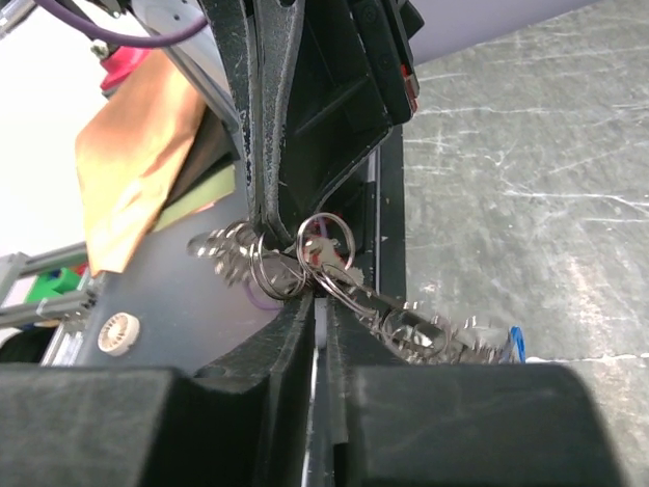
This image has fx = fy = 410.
Operator: Estimate depth: the point at (23,386). In inches, please.
Robot: 1.3 in, roughly.
Operator: What's the distance to the point at (137,217) from the camera position? In inches, please.
Robot: About 28.7 in from the camera.
Operator: Looking at this photo, what's the depth of the point at (176,118)? In inches, please.
Robot: 32.4 in, roughly.
Operator: Give me the depth of the point at (113,350). In inches, please.
Robot: Approximately 23.2 in.
Operator: Camera-to-point at (465,171) range? In inches, please.
Robot: Depth: 19.8 in.
Operator: Which is nearer to the camera, would you say: the point at (471,186) or the point at (286,319)?
Robot: I'd say the point at (286,319).
